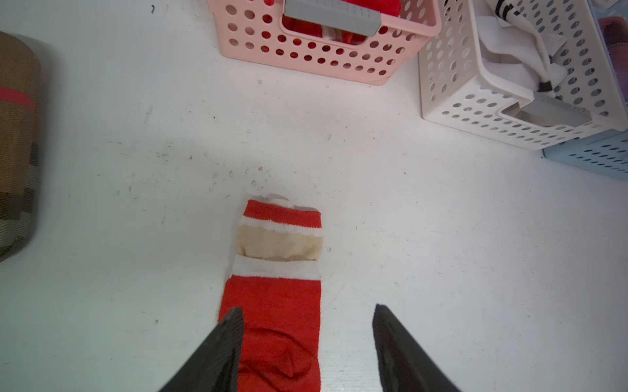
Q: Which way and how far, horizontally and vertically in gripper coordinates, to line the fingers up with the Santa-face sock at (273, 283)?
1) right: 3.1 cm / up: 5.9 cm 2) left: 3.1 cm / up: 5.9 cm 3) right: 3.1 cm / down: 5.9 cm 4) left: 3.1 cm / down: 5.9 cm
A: 4
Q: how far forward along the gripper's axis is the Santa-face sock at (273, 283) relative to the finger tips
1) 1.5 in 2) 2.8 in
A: 2
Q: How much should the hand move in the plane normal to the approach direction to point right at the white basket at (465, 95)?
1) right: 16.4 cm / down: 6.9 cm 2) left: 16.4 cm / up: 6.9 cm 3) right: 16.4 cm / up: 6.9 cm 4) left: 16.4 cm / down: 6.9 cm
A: 3
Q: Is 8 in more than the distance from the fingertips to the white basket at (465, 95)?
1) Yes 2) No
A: 2
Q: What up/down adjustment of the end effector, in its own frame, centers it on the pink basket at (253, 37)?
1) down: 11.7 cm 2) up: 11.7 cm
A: 2
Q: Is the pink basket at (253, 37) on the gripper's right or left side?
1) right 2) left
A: 2
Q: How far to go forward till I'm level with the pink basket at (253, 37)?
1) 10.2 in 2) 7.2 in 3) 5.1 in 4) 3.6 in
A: 2
